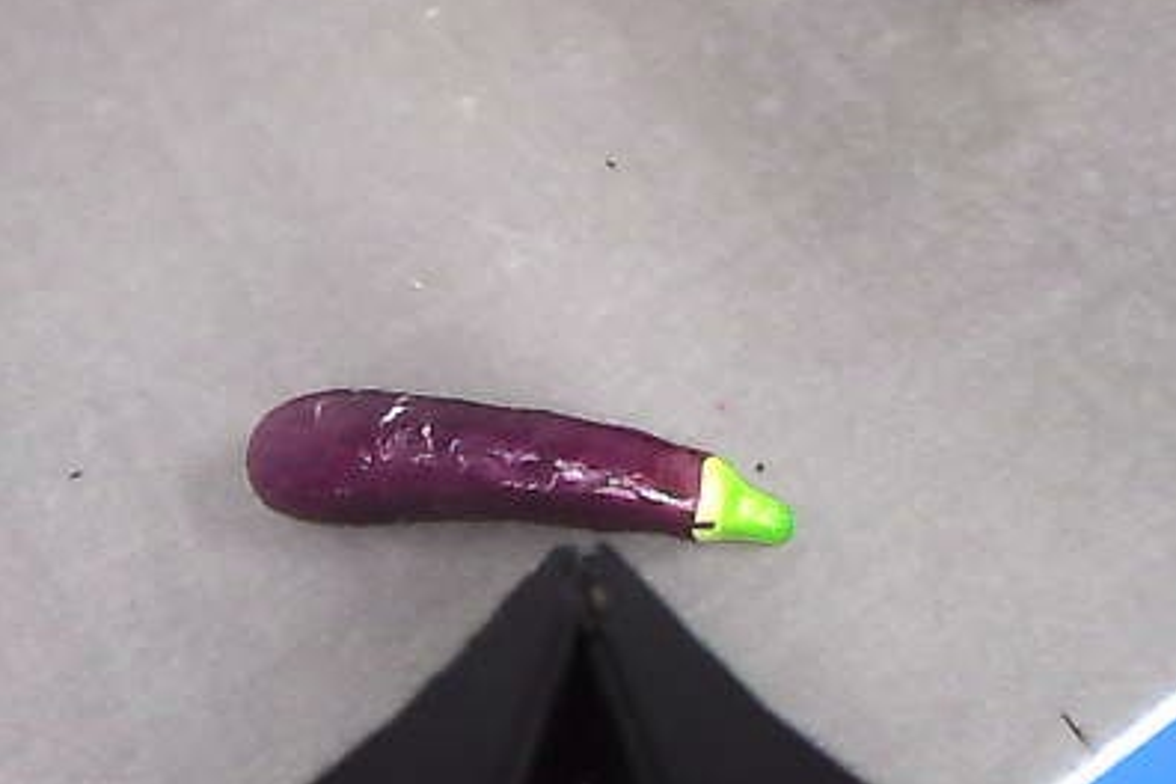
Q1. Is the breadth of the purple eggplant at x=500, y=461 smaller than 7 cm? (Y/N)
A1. Y

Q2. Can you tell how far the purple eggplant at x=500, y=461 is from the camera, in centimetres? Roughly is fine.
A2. 40 cm

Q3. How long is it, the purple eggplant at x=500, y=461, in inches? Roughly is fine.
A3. 6 in

